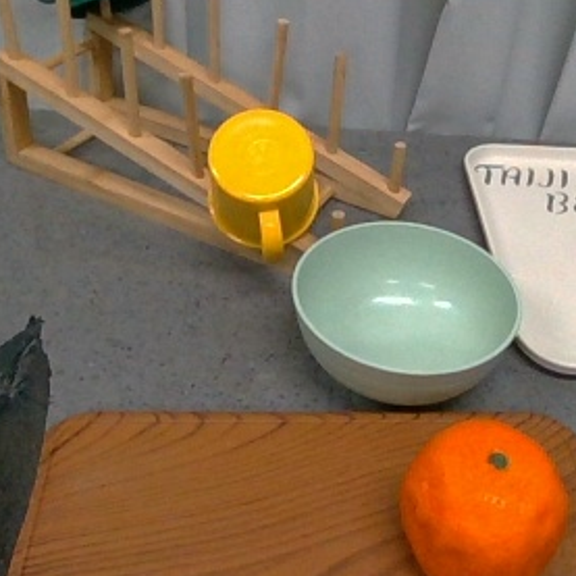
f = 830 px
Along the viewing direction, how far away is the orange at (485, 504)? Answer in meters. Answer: That's 0.351 meters.
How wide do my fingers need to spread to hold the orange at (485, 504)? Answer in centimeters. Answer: Around 7.6 centimeters across.
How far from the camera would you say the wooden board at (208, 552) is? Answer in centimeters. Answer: The depth is 39.7 centimeters.
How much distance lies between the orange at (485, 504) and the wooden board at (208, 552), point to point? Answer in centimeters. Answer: My estimate is 13.7 centimeters.
